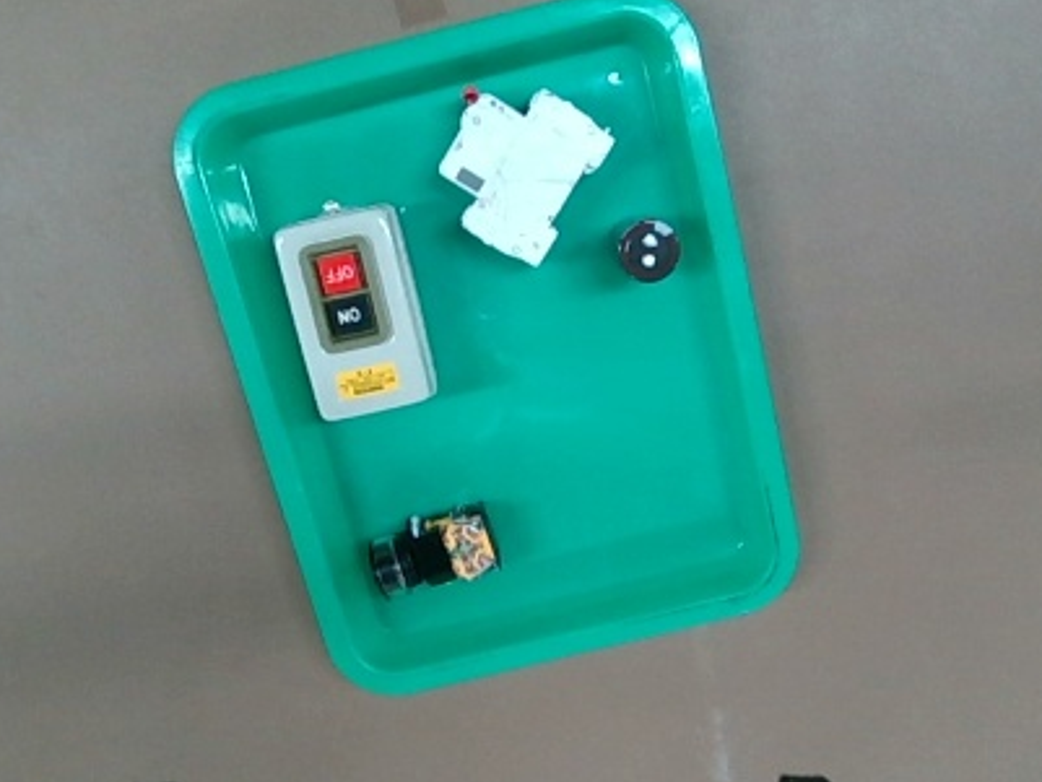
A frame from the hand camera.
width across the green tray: 26 cm.
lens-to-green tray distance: 55 cm.
